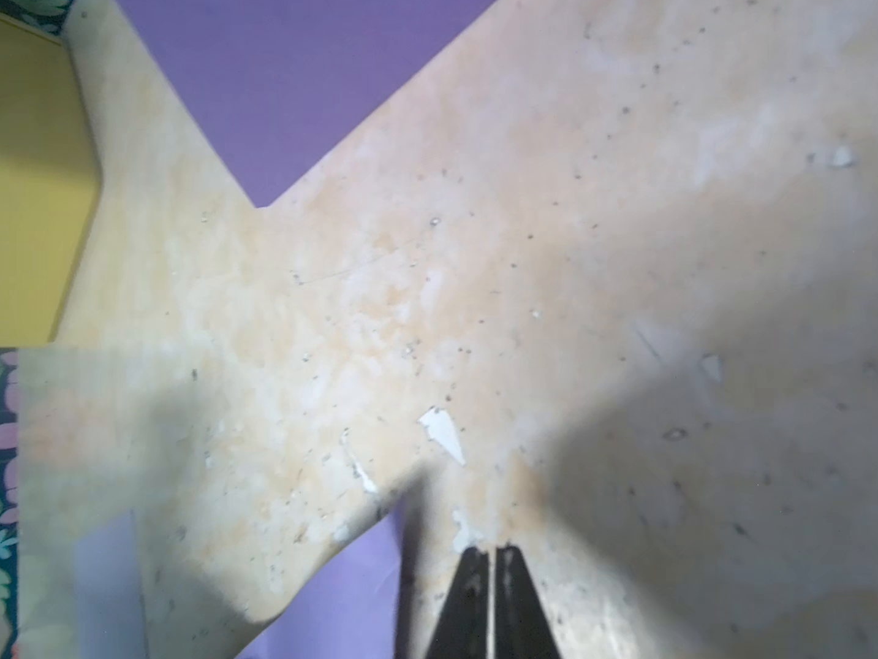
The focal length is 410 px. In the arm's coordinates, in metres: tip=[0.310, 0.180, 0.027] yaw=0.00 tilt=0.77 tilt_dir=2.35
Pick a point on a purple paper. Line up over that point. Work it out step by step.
Purple paper: pixel (286, 56)
Going straight down, the gripper lands at: (527, 535)
Error right in the image ~ -0.057 m
Error up in the image ~ 0.126 m
Image right, in the arm's axes = (cos(yaw), sin(yaw)) = (cos(0.00), sin(0.00)) = (1.000, 0.000)
Image up, in the arm's axes = (-sin(yaw), cos(yaw)) = (0.000, 1.000)
Move = error right * image right + error up * image up = -0.057 * (1.000, 0.000) + 0.126 * (0.000, 1.000) = (-0.057, 0.126) m
Target = tip + move = (0.310, 0.180) + (-0.057, 0.126) = (0.253, 0.306) m
Distance to move = sqrt((-0.057)**2 + 0.126**2) = 0.138 m
Lined up before the move (within 0.02 m)? 0.138 >= 0.02, so no
